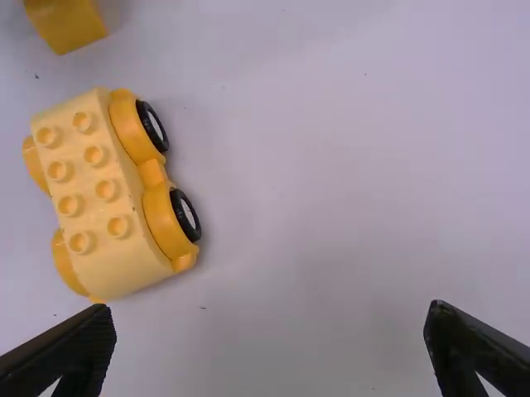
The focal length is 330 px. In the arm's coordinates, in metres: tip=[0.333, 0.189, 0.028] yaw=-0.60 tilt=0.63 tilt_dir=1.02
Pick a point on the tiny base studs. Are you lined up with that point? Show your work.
Tiny base studs: pixel (107, 191)
Where the gripper would land if lowered straight down: (274, 297)
Error right in the image: about -0.065 m
Error up in the image: about 0.046 m
Image right, in the arm's axes = (cos(yaw), sin(yaw)) = (cos(-0.60), sin(-0.60)) = (0.825, -0.565)
Image up, in the arm's axes = (-sin(yaw), cos(yaw)) = (0.565, 0.825)
Move = error right * image right + error up * image up = -0.065 * (0.825, -0.565) + 0.046 * (0.565, 0.825) = (-0.028, 0.075) m
New position = tip + move = (0.333, 0.189) + (-0.028, 0.075) = (0.305, 0.264) m
Length of the move = sqrt((-0.028)^2 + 0.075^2) = 0.080 m
Lined up (within 0.02 m)? 0.080 >= 0.02, so no
